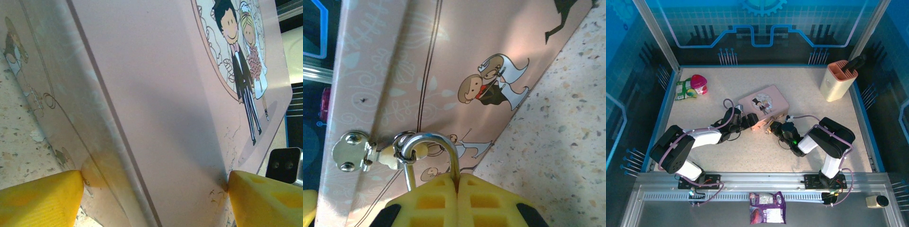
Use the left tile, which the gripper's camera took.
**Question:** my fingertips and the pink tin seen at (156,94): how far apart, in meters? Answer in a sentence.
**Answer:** The separation between the fingertips and the pink tin seen at (156,94) measures 0.050 meters.

